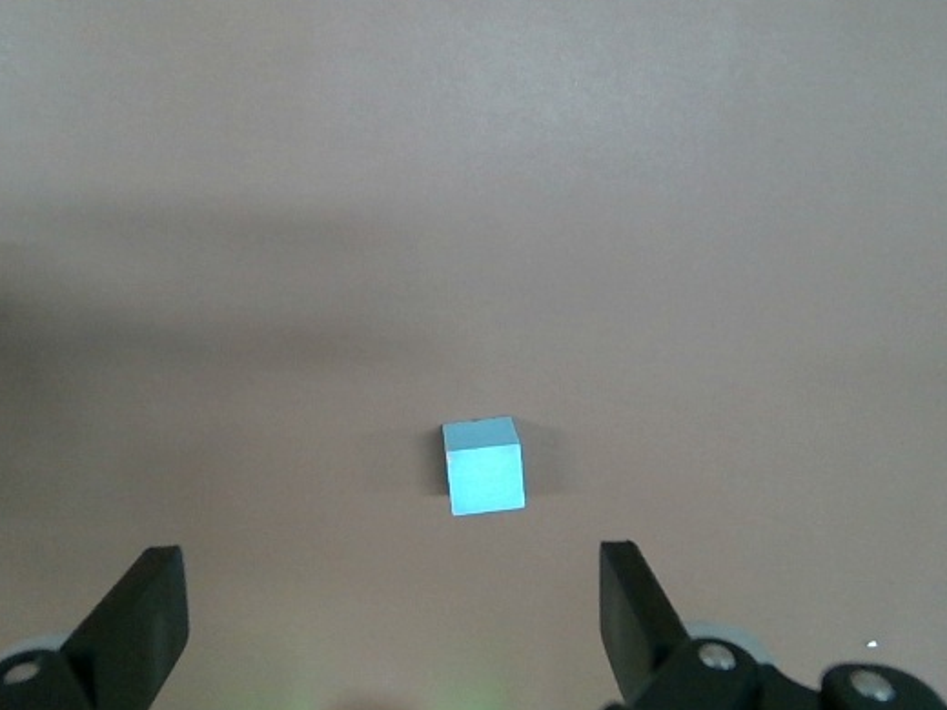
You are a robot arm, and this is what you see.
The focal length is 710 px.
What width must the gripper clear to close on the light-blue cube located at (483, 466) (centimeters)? 6.5 centimeters
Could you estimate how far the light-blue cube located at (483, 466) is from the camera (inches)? 23.0 inches
